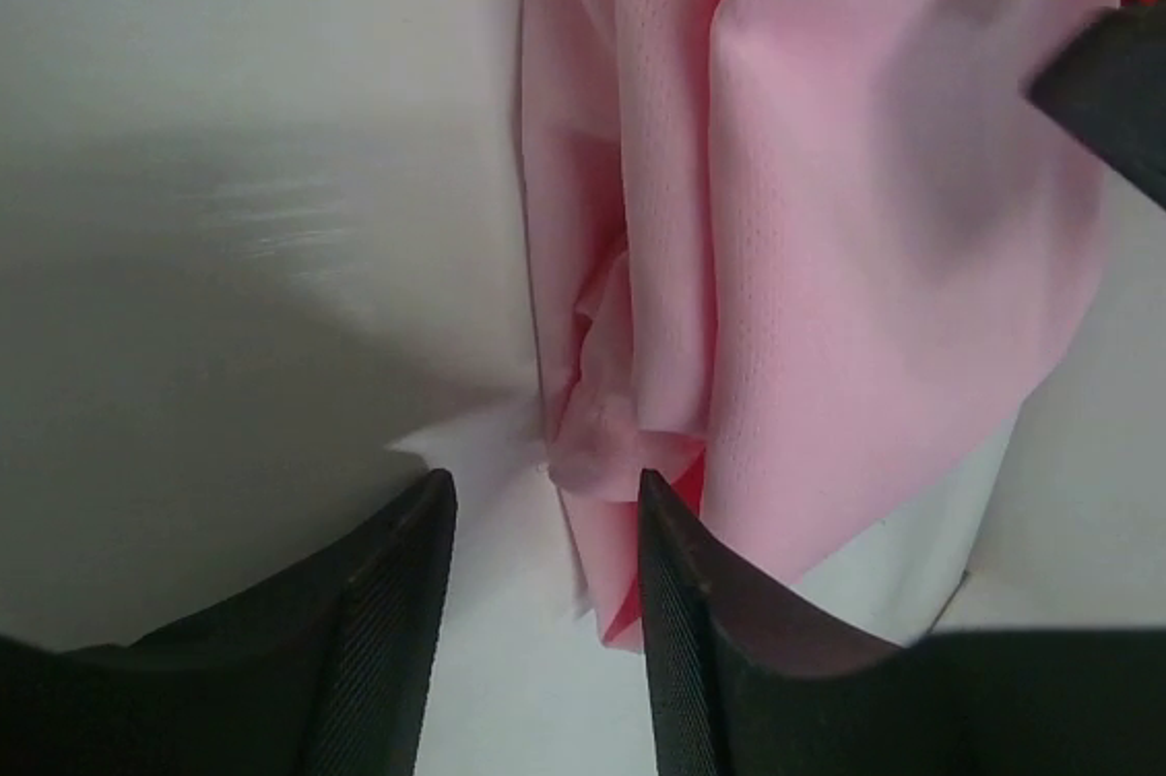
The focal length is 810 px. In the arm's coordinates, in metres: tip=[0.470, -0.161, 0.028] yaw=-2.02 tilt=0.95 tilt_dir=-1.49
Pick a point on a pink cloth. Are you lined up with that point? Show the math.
Pink cloth: pixel (812, 230)
Spot straight below the gripper: (485, 458)
Gap right in the picture ~ 0.031 m
Gap up in the picture ~ 0.046 m
Picture right, in the arm's axes = (cos(yaw), sin(yaw)) = (cos(-2.02), sin(-2.02)) = (-0.434, -0.901)
Picture up, in the arm's axes = (-sin(yaw), cos(yaw)) = (0.901, -0.434)
Move = gap right * picture right + gap up * picture up = 0.031 * (-0.434, -0.901) + 0.046 * (0.901, -0.434) = (0.028, -0.048) m
Goal = tip + move = (0.470, -0.161) + (0.028, -0.048) = (0.498, -0.209) m
Distance to move = sqrt(0.028**2 + (-0.048)**2) = 0.056 m
Lined up (within 0.02 m)? 0.056 >= 0.02, so no
